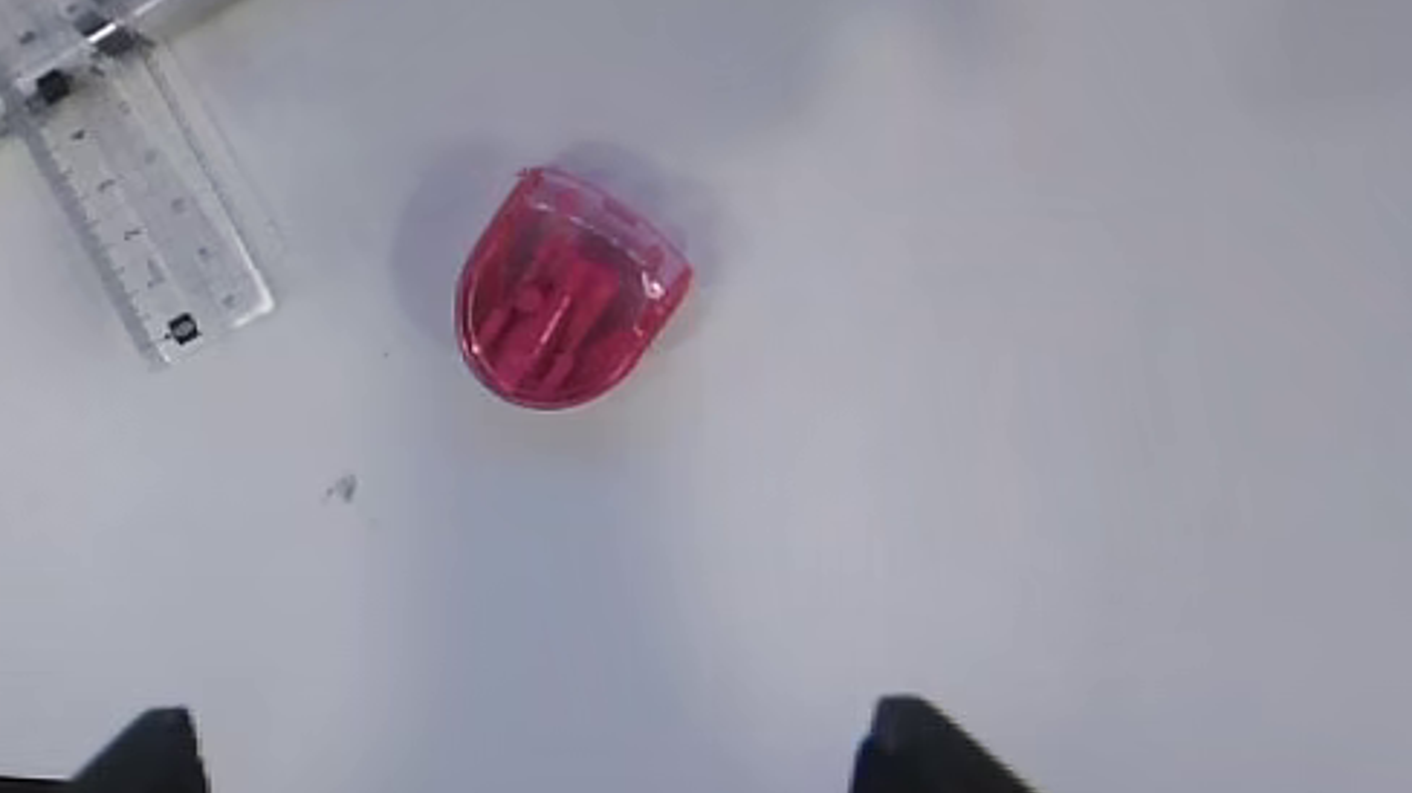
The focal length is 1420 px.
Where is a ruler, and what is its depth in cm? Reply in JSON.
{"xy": [143, 180], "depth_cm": 26.6}
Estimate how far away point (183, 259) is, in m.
0.26
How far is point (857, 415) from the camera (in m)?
0.27
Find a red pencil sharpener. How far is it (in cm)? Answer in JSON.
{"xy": [568, 290], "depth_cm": 25.5}
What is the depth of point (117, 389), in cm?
28.8
